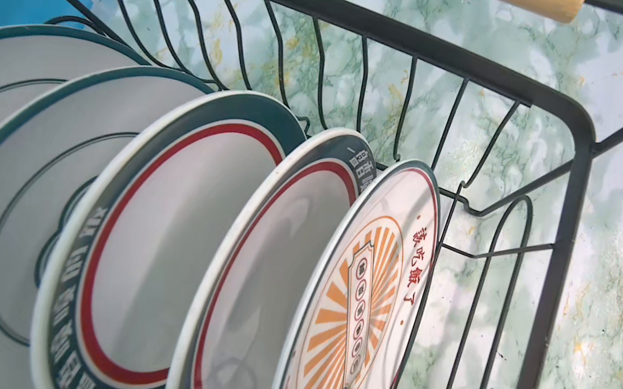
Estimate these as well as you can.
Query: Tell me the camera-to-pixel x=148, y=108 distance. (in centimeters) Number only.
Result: 21.7
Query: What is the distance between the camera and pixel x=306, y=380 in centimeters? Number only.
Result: 16.3
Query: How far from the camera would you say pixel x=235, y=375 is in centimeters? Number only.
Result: 19.0
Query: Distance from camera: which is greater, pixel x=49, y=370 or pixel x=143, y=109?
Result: pixel x=143, y=109
